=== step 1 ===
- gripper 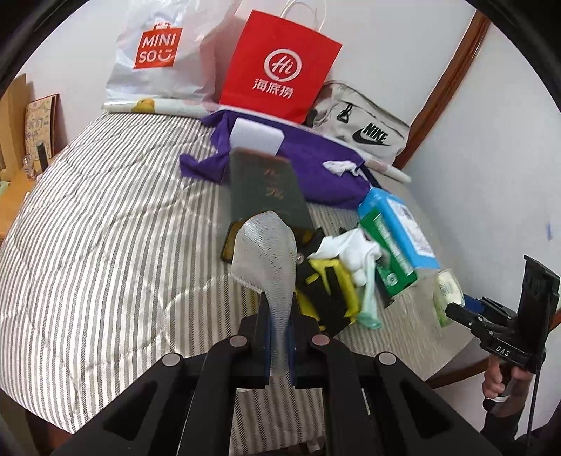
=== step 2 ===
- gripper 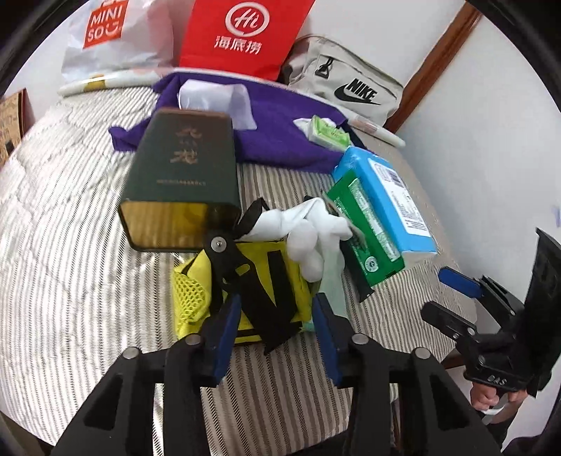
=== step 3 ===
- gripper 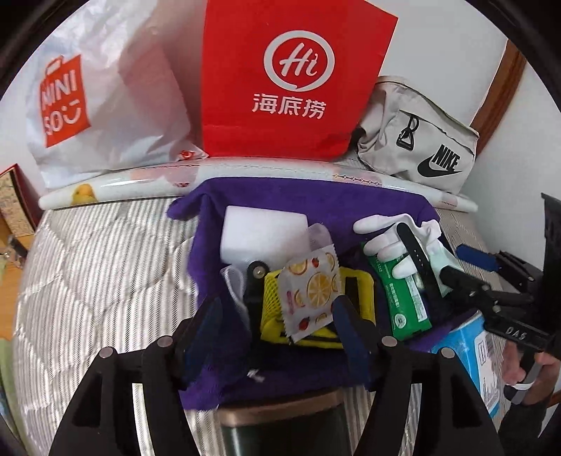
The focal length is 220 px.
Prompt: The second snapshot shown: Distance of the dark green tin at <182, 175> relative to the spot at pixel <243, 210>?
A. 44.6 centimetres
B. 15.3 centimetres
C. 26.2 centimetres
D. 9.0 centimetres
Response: D.

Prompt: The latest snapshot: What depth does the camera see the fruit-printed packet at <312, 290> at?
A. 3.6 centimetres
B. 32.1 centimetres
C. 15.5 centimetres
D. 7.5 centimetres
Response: C.

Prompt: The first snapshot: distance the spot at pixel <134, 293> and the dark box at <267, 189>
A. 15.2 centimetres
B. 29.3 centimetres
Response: A.

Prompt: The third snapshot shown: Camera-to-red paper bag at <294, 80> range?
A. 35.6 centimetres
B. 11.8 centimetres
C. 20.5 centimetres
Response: C.

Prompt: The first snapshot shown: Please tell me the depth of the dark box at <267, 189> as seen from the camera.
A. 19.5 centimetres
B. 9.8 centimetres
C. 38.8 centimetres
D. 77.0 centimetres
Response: A.

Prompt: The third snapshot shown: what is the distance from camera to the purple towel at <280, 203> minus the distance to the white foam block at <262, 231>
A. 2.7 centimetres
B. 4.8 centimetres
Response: B.

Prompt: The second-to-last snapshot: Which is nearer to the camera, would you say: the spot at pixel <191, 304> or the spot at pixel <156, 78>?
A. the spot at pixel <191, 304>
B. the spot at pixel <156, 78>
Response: A.

